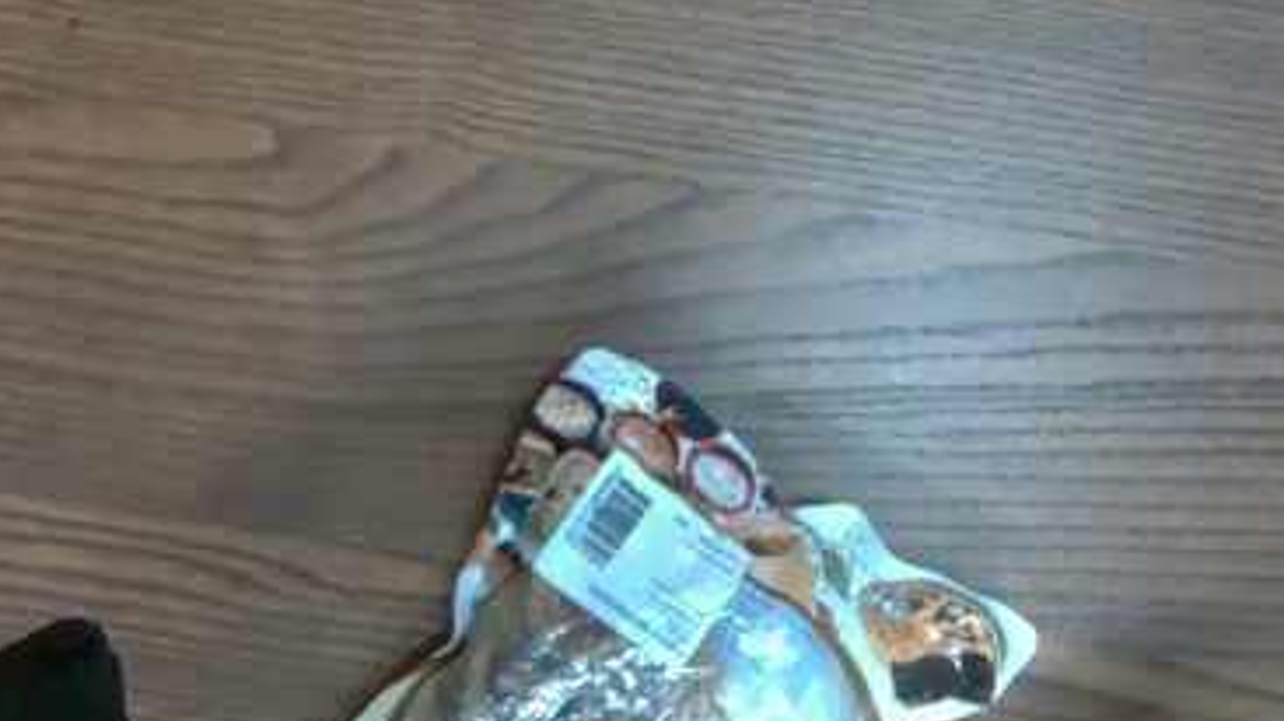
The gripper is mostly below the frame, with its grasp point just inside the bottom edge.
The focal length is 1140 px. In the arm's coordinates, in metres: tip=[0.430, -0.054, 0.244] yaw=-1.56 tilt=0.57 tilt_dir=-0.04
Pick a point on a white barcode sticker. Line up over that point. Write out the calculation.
White barcode sticker: at (635, 558)
Going straight down, the gripper lands at: (677, 497)
Offset right in the image ~ -0.012 m
Offset up in the image ~ -0.017 m
Image right, in the arm's axes = (cos(yaw), sin(yaw)) = (cos(-1.56), sin(-1.56)) = (0.011, -1.000)
Image up, in the arm's axes = (-sin(yaw), cos(yaw)) = (1.000, 0.011)
Move = offset right * image right + offset up * image up = -0.012 * (0.011, -1.000) + (-0.017) * (1.000, 0.011) = (-0.017, 0.012) m
New position = tip + move = (0.430, -0.054) + (-0.017, 0.012) = (0.413, -0.042) m
Length of the move = sqrt((-0.017)**2 + 0.012**2) = 0.021 m
Lined up before moving (within 0.02 m)? 0.021 >= 0.02, so no
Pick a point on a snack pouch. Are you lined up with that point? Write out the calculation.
Snack pouch: at (704, 684)
Going straight down, the gripper lands at: (677, 497)
Offset right in the image ~ 0.007 m
Offset up in the image ~ -0.049 m
Image right, in the arm's axes = (cos(yaw), sin(yaw)) = (cos(-1.56), sin(-1.56)) = (0.011, -1.000)
Image up, in the arm's axes = (-sin(yaw), cos(yaw)) = (1.000, 0.011)
Move = offset right * image right + offset up * image up = 0.007 * (0.011, -1.000) + (-0.049) * (1.000, 0.011) = (-0.049, -0.008) m
New position = tip + move = (0.430, -0.054) + (-0.049, -0.008) = (0.381, -0.062) m
Length of the move = sqrt((-0.049)**2 + (-0.008)**2) = 0.050 m
Lined up (within 0.02 m)? 0.050 >= 0.02, so no
